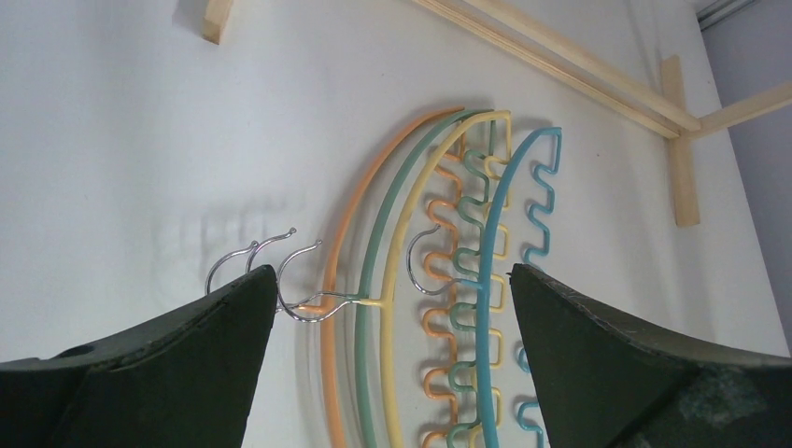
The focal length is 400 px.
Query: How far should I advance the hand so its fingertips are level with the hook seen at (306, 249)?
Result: About 8.9 centimetres along the axis.
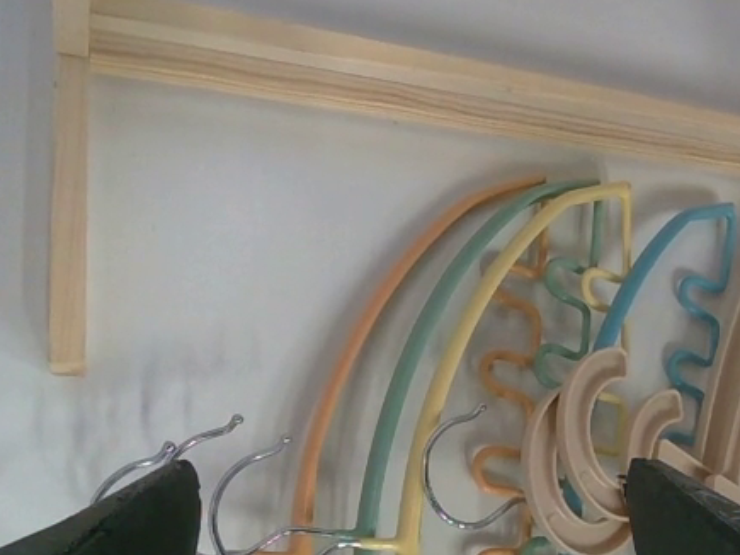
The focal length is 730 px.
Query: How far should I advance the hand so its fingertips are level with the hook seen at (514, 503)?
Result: About 8.6 centimetres along the axis.
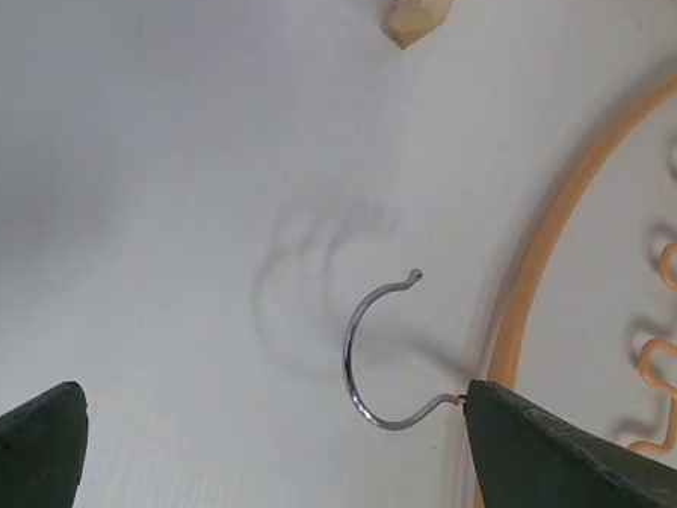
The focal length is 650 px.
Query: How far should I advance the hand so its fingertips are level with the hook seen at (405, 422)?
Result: About 4.3 centimetres along the axis.
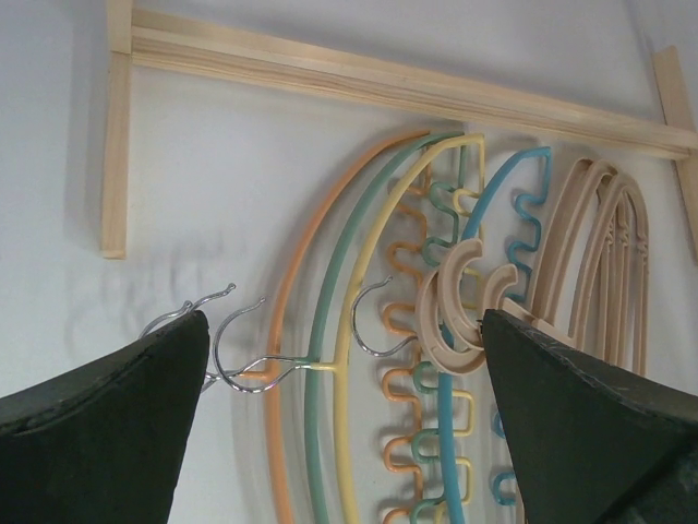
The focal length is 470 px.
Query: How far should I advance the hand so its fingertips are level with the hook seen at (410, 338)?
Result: About 9.2 centimetres along the axis.
